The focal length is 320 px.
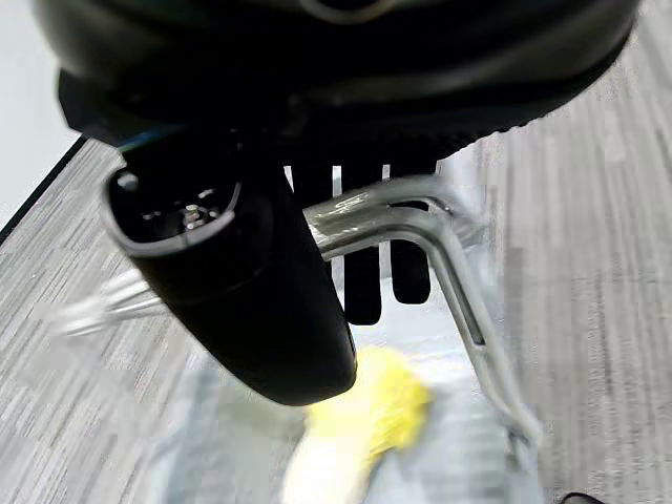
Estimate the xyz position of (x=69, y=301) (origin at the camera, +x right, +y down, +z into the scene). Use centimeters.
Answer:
(-107.7, 16.4, 127.2)

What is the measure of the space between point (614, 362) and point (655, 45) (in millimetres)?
958

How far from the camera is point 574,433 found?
1.642ft

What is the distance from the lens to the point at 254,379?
0.085 metres

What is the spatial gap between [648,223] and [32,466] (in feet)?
5.514

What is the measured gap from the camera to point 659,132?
0.727 meters

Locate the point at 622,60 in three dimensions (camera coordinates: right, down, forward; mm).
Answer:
(816, -573, 880)

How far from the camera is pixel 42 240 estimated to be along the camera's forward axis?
5.498 feet

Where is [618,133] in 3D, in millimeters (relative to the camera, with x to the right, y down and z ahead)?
(694, -313, 765)

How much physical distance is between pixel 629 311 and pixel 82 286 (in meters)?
1.739

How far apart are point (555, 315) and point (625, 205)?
0.305m

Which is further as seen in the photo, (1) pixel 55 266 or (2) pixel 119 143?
(1) pixel 55 266

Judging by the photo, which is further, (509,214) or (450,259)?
(509,214)

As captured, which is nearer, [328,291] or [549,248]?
[328,291]

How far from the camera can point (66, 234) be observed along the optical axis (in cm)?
160.9

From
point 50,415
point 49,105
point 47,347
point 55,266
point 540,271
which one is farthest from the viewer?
point 49,105

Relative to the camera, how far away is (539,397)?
0.545 meters

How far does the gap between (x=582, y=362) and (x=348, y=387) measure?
62.8 cm

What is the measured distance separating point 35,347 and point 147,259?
1.624 meters

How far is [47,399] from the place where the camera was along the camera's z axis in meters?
1.017

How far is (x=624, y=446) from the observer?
1.544ft

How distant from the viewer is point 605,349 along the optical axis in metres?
0.546

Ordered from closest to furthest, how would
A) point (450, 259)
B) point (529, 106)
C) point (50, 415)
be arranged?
1. point (529, 106)
2. point (450, 259)
3. point (50, 415)
